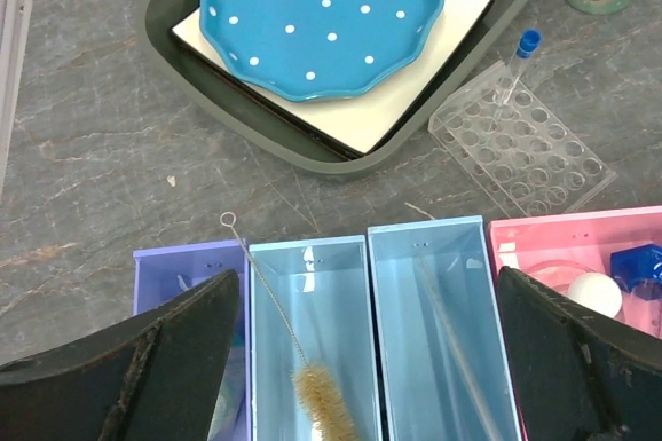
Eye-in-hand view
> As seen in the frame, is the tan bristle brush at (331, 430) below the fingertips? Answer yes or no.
Yes.
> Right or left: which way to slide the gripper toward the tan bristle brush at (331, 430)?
The tan bristle brush at (331, 430)? left.
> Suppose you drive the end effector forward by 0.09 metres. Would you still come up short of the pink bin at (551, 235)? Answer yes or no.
Yes.
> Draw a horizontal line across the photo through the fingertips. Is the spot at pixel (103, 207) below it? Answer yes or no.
No.
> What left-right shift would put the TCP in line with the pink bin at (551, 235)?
About 0.127 metres to the right, I think.
